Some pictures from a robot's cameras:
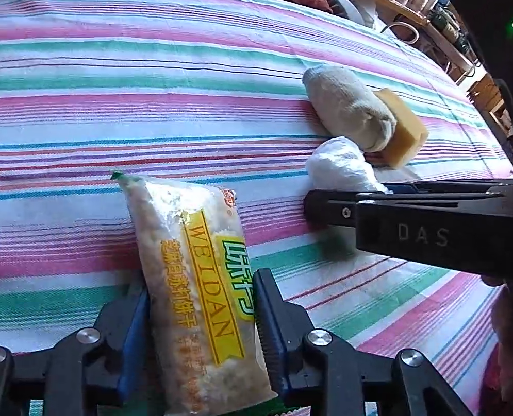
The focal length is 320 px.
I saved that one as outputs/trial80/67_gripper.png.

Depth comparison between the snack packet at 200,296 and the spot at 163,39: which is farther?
spot at 163,39
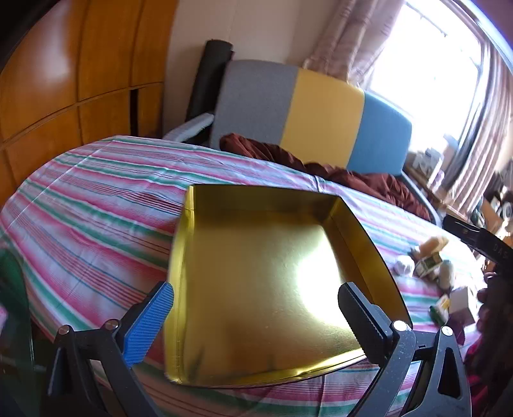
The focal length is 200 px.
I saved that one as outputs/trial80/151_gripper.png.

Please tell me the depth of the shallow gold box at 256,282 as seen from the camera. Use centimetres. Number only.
25.0
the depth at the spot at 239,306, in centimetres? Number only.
22.1
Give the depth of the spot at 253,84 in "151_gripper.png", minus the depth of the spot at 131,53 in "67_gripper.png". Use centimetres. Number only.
63.2
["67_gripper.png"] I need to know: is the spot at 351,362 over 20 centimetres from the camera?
no
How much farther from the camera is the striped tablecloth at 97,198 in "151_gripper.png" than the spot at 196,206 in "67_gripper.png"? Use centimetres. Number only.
18.7
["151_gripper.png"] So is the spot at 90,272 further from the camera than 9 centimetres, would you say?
yes
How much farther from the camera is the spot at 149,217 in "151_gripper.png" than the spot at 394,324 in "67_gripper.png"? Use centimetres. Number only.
12.8
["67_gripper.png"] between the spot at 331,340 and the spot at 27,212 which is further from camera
spot at 27,212
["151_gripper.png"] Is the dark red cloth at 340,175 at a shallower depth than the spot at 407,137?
yes
